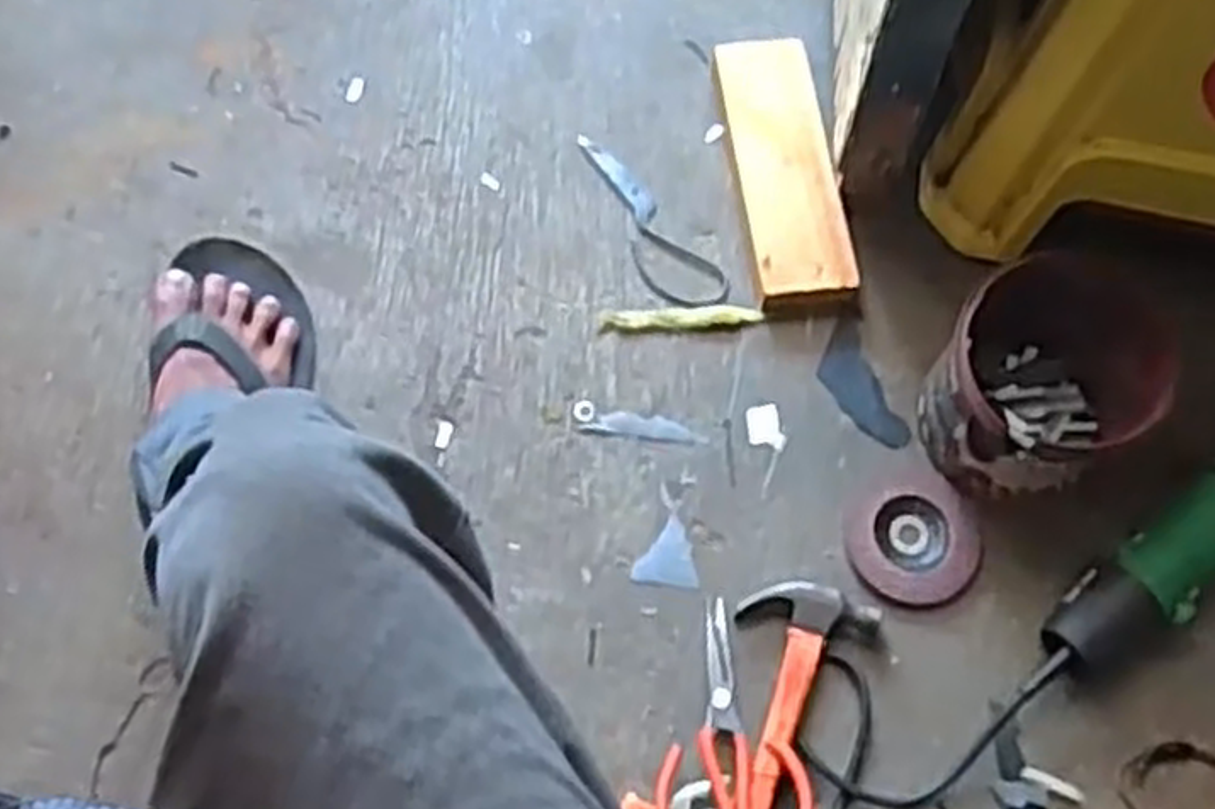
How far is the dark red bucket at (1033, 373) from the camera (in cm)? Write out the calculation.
Edge pixels: (924, 381), (1178, 380)
Actual size ~ 18.1 cm
Size in pixels = sqrt((1178 - 924)**2 + (381 - 380)**2) = 254 px
Focal length ~ 1230 px
Distance = focal length * actual size / size in pixels = 1230 * 18.1 / 254 = 87.6 cm
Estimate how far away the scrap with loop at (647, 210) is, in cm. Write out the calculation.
Edge pixels: (577, 141), (727, 302)
Actual size ~ 18.1 cm
Size in pixels = sqrt((727 - 577)**2 + (302 - 141)**2) = 220 px
Distance = focal length * actual size / size in pixels = 1230 * 18.1 / 220 = 101.2 cm
